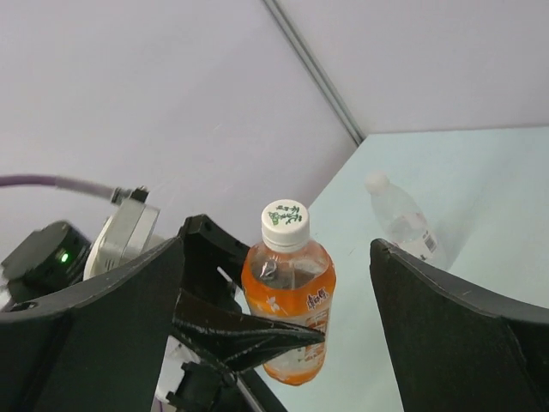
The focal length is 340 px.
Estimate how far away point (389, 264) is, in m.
0.123
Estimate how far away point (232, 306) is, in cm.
26.2
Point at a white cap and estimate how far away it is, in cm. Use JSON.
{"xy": [285, 219], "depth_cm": 20.1}
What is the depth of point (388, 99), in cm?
87.0
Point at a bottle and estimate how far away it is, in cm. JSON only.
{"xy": [399, 215], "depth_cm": 48.9}
